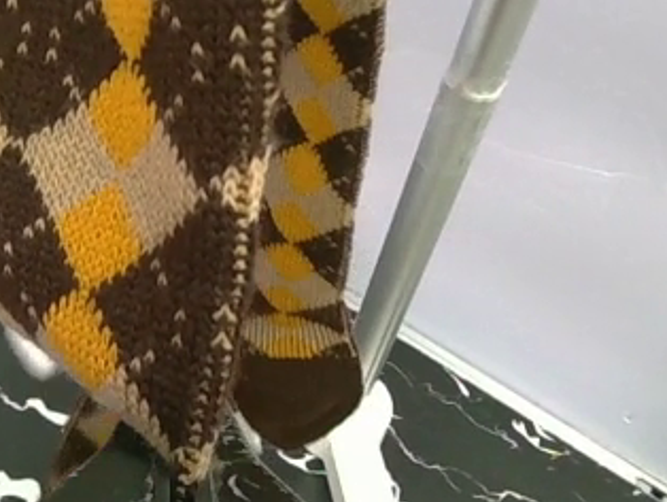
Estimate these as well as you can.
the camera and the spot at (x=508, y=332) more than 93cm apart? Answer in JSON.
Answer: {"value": false}
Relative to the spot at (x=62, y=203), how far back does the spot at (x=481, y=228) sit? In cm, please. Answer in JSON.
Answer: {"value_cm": 48.1}
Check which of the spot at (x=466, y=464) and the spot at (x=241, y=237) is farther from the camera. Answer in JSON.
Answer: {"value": "spot at (x=466, y=464)"}
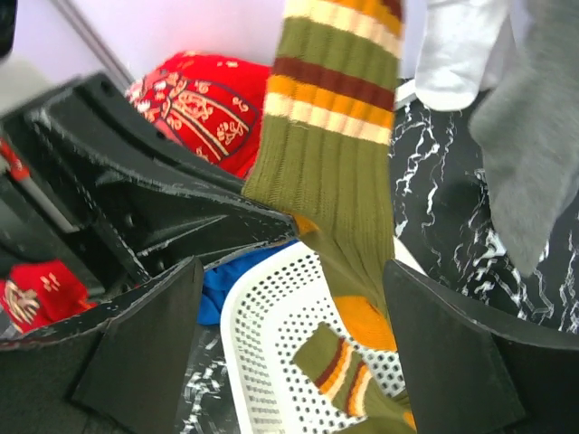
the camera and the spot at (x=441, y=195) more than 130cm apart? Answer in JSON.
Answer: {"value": false}
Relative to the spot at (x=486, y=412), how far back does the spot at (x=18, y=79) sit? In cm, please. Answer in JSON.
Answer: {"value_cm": 8.1}
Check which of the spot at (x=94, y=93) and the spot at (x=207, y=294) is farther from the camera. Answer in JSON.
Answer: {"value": "spot at (x=207, y=294)"}
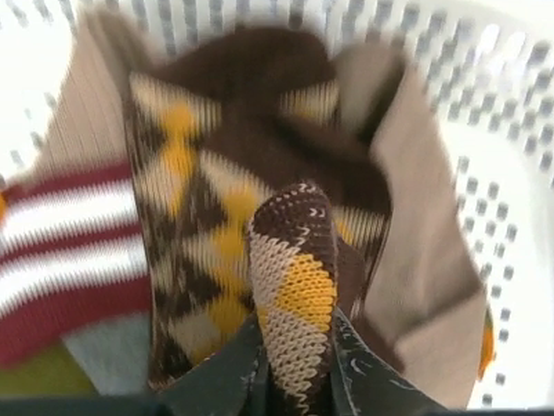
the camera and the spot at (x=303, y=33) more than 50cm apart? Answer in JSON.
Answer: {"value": false}
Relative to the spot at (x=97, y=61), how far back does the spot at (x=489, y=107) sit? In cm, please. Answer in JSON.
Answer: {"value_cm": 5.9}
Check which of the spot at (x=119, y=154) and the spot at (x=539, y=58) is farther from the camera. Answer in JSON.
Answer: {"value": "spot at (x=539, y=58)"}
